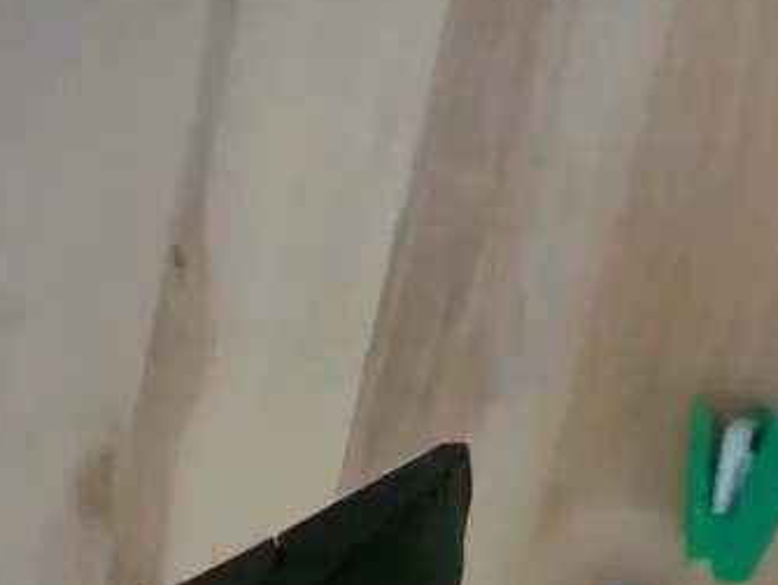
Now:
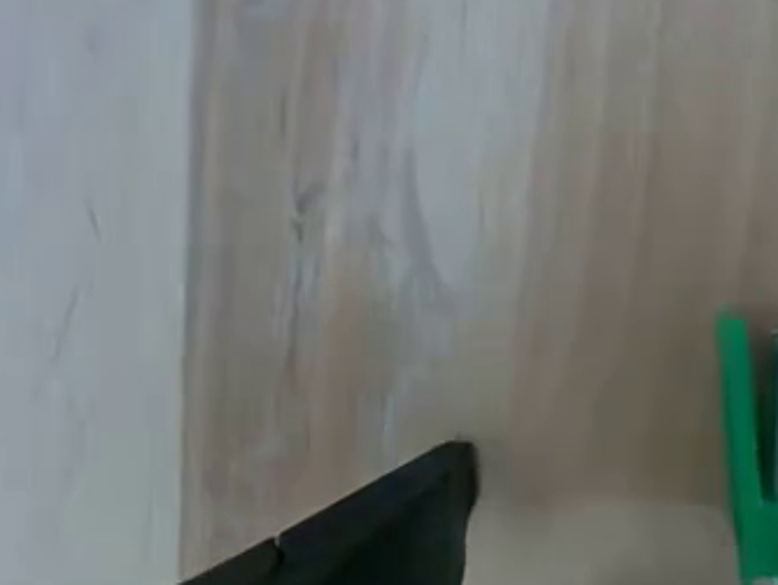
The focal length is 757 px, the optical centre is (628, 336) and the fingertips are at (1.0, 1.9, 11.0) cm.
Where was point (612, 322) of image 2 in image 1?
[630, 386]
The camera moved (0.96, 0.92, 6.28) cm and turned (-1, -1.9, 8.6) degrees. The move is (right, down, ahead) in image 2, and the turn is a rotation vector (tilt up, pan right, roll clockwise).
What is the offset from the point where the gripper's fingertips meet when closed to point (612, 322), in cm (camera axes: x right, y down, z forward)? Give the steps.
In image 1: (630, 386)
Lens distortion: small
Without the rotation = (630, 386) rotated by (1, 1.9, -8.6) degrees = (661, 370)
Parallax in x = 661 - 612 = 49 px
Pixels from centre = 661 - 628 = 33 px
Depth = (focal length · move right - pixels from centre · move ahead) / parallax = (757 · 0.96 - 33 · 6.28) / 49 = (726.72 - 207.24) / 49 = 519.48 / 49 = 10.6 cm
Right of the camera = (x - centre x) · depth / focal length = (612 - 628) · 10.6 / 757 = -0.2 cm
Down from the camera = (y - centre y) · depth / focal length = (322 - 336) · 10.6 / 757 = -0.2 cm
From the fingertips = (right, down, depth) - fingertips = (-0.2, -0.2, 10.6) - (1.0, 1.9, 11.0) = (-1.2, -2.1, -0.4) cm
Is that point where the fingertips would close? no
